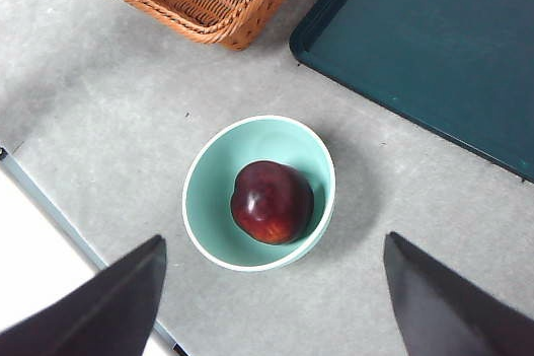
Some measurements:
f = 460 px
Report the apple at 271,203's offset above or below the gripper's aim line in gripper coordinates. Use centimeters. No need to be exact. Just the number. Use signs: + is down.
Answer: 9
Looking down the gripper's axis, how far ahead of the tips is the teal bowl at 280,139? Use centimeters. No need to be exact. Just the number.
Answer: 24
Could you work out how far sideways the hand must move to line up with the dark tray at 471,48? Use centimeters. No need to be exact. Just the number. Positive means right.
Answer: 17
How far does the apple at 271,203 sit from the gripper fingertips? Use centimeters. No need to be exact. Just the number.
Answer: 20
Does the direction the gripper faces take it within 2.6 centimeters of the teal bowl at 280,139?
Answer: No.
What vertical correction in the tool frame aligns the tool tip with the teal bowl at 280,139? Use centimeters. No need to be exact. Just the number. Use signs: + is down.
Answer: 6
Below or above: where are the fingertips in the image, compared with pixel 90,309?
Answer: Above.
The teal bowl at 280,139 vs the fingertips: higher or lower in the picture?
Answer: Higher.
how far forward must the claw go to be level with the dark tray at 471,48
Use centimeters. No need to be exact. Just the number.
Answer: 28
